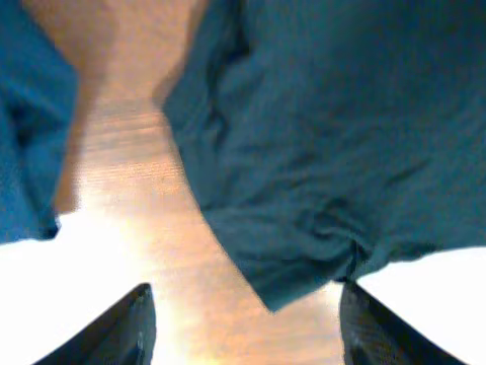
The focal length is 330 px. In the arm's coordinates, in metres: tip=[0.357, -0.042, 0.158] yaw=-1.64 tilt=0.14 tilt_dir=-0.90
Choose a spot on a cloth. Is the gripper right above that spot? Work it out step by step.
Cloth: at (369, 116)
Going straight down, the gripper lands at: (227, 148)
Gap right in the picture ~ 0.112 m
Gap up in the picture ~ 0.024 m
Picture right, in the arm's axes = (cos(yaw), sin(yaw)) = (cos(-1.64), sin(-1.64)) = (-0.069, -0.998)
Picture up, in the arm's axes = (-sin(yaw), cos(yaw)) = (0.998, -0.069)
Move = gap right * picture right + gap up * picture up = 0.112 * (-0.069, -0.998) + 0.024 * (0.998, -0.069) = (0.016, -0.113) m
New position = tip + move = (0.357, -0.042) + (0.016, -0.113) = (0.373, -0.155) m
Distance to move = sqrt(0.016**2 + (-0.113)**2) = 0.114 m
Lined up (within 0.02 m)? 0.114 >= 0.02, so no
